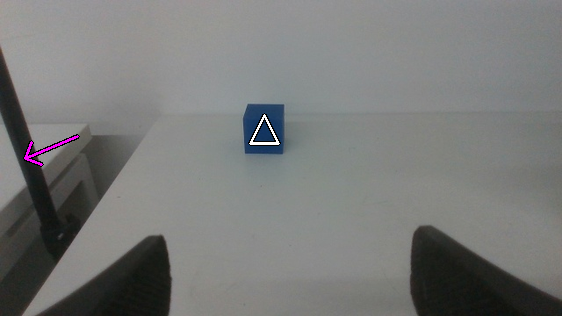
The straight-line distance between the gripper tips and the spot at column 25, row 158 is 15.8in.
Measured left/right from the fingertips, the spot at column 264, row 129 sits 0.9in to the left.
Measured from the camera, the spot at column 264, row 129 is 20.2in away.
